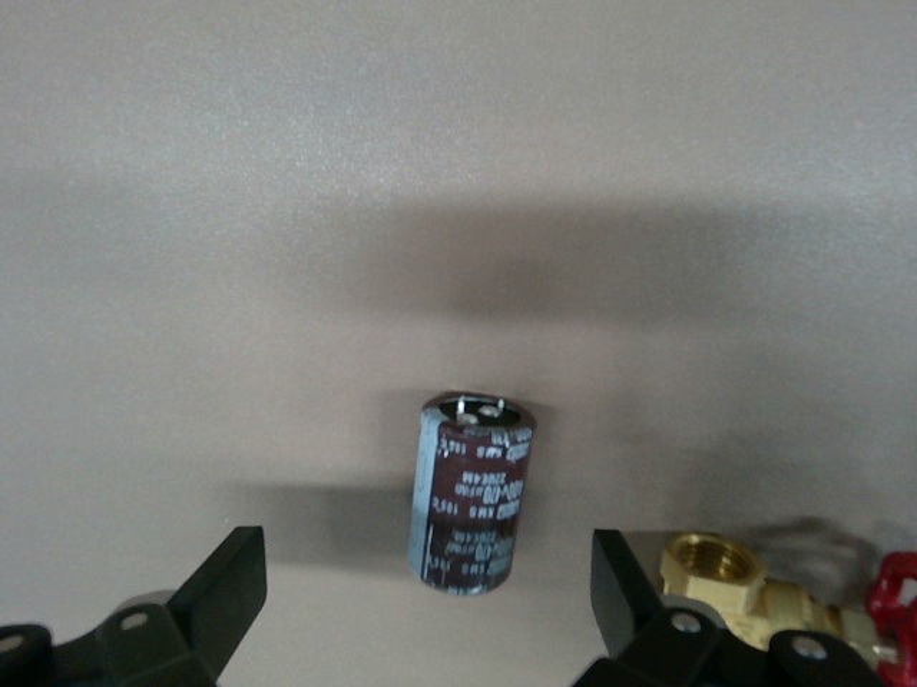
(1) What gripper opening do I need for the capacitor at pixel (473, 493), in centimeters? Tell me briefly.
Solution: The width of the capacitor at pixel (473, 493) is 2.8 cm.
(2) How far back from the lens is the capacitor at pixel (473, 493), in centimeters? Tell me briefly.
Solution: The capacitor at pixel (473, 493) is at a depth of 13.7 cm.
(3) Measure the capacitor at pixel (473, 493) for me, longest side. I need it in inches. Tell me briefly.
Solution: From one end to the other, the capacitor at pixel (473, 493) is roughly 2.1 in.
